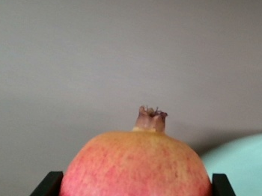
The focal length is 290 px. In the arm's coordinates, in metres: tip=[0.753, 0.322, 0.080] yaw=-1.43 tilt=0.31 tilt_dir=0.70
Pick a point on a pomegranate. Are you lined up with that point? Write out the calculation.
Pomegranate: at (134, 192)
Spot straight below the gripper: (140, 182)
Gap right in the image: about 0.010 m (measured parallel to the ground, though from here the point appears left of the landing spot)
Gap up in the image: about 0.008 m (measured parallel to the ground, though from here the point appears below the landing spot)
Image right, in the arm's axes = (cos(yaw), sin(yaw)) = (cos(-1.43), sin(-1.43)) = (0.140, -0.990)
Image up, in the arm's axes = (-sin(yaw), cos(yaw)) = (0.990, 0.140)
Move = gap right * image right + gap up * image up = 0.010 * (0.140, -0.990) + 0.008 * (0.990, 0.140) = (0.009, -0.009) m
Target = tip + move = (0.753, 0.322) + (0.009, -0.009) = (0.762, 0.313) m
Length of the move = sqrt(0.009^2 + (-0.009)^2) = 0.013 m
Lined up (within 0.02 m)? 0.013 < 0.02, so yes
